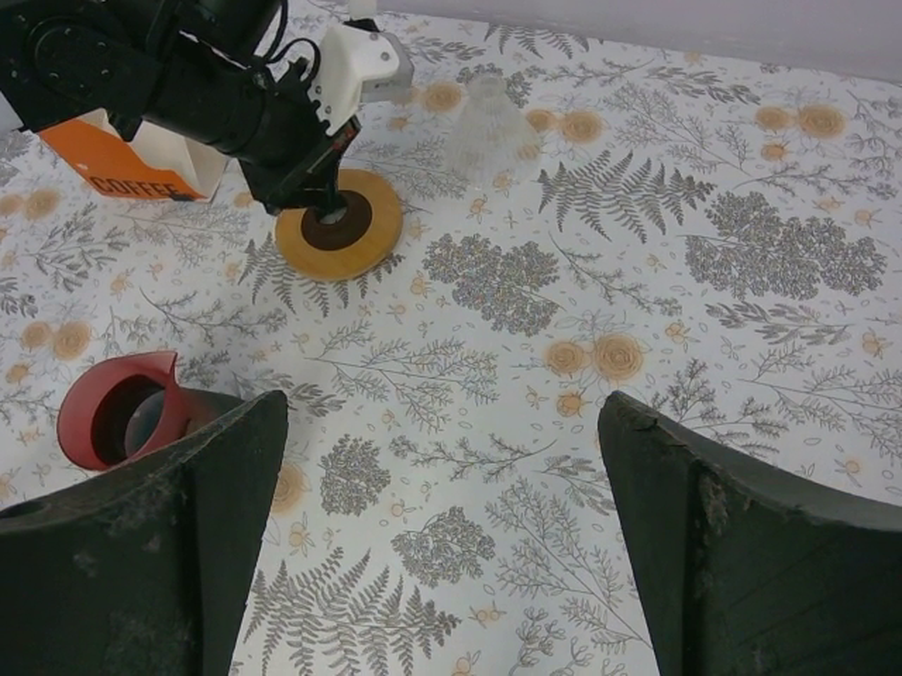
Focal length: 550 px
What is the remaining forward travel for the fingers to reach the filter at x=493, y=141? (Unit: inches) 16.1
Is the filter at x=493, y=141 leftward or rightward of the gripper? right
